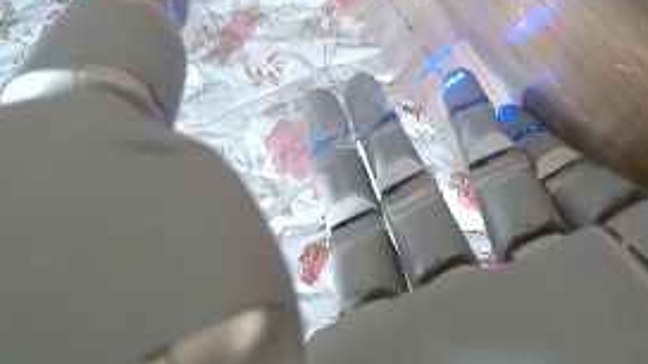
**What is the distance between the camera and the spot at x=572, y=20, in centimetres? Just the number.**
10.8

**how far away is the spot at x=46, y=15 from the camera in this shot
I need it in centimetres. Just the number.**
83.7

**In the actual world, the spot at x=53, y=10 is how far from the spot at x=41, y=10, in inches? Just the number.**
0.7

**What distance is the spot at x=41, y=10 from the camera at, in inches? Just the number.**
33.1

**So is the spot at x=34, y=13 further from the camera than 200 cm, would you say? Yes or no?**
No.

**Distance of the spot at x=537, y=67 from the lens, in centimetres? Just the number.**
14.7

